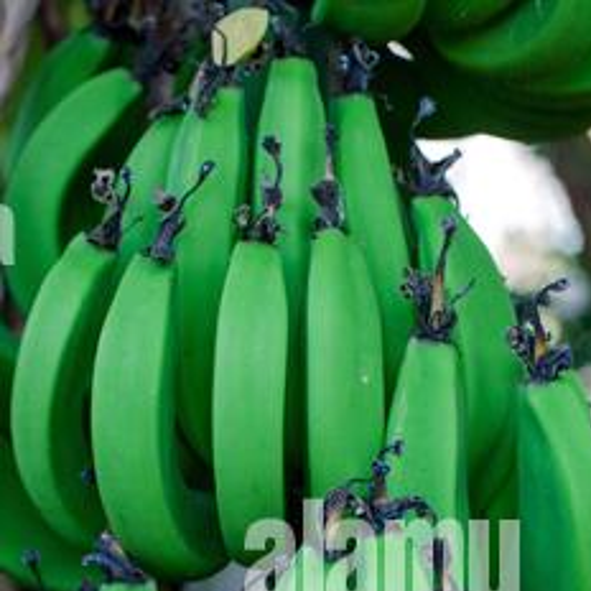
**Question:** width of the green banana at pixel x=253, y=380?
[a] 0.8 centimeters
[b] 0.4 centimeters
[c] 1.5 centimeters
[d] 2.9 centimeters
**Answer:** d

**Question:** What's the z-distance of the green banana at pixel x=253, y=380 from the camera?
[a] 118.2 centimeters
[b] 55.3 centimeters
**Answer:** a

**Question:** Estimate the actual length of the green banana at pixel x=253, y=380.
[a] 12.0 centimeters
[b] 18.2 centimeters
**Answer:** b

